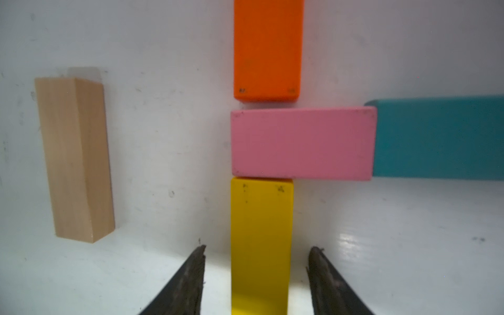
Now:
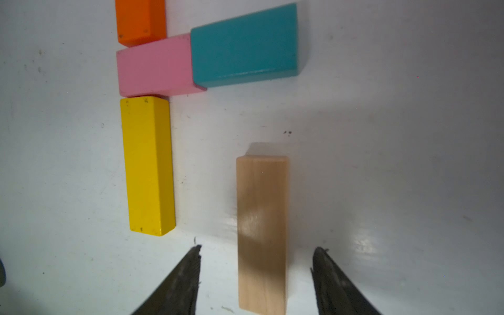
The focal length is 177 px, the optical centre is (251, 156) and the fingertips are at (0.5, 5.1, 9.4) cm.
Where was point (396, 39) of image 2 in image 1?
out of view
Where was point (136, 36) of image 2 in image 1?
[271, 94]
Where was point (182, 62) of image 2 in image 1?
[356, 146]
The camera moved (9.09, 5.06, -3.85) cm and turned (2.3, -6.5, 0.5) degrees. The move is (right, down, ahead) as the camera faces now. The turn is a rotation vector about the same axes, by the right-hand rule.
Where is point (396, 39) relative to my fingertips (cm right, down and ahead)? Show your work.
Same point in image 1: out of view, so can't triangulate
Depth ~ 8.5 cm
Right of the camera ~ 7.0 cm
Down from the camera ~ -5.3 cm
From the fingertips = (right, down, depth) - fingertips = (7.0, -5.3, 8.5) - (0.5, 5.1, 9.4) = (6.5, -10.4, -0.9) cm
Is that point where the fingertips would close? no
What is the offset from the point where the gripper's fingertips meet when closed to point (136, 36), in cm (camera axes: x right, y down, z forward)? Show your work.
Same point in image 1: (271, 94)
Lens distortion: small
Without the rotation = (271, 94) rotated by (-2.3, 6.5, -0.5) degrees = (291, 101)
Disparity in x = 291 - 136 = 155 px
Pixels from centre = 291 - 251 = 40 px
Depth = (focal length * move right - pixels from centre * move ahead) / disparity = (177 * 9.09 - 40 * (-3.85)) / 155 = (1608.93 - (-154)) / 155 = 1762.93 / 155 = 11.4 cm
Right of the camera ~ -7.4 cm
Down from the camera ~ -7.3 cm
From the fingertips = (right, down, depth) - fingertips = (-7.4, -7.3, 11.4) - (0.5, 5.1, 9.4) = (-7.9, -12.4, 2.0) cm
Is that point where the fingertips would close? no
